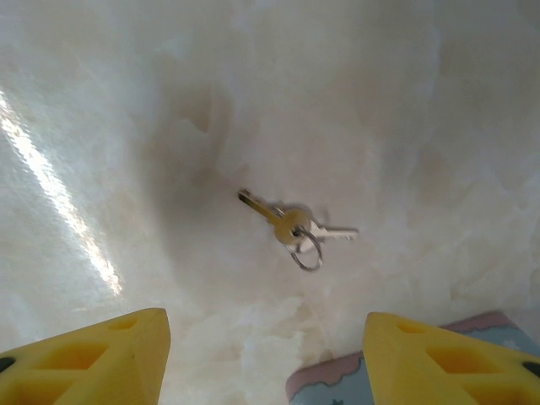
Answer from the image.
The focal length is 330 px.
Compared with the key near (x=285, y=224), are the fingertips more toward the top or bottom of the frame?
Bottom.
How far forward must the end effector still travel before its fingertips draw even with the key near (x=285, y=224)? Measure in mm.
37 mm.
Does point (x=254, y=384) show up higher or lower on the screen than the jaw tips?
Lower.
